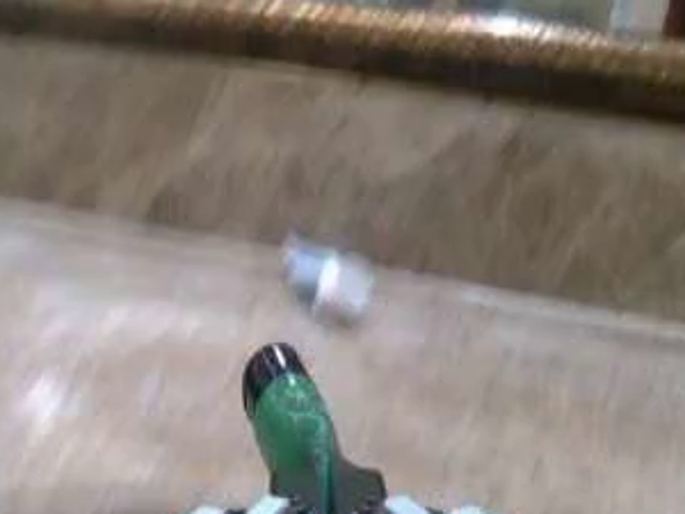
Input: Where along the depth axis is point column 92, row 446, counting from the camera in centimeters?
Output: 34.5
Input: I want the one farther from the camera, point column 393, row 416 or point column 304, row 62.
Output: point column 304, row 62
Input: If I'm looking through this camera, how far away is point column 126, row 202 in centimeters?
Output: 70.4
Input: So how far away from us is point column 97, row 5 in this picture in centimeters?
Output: 67.4
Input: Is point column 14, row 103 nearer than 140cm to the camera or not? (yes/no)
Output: Yes
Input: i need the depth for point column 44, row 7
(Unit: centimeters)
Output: 68.5
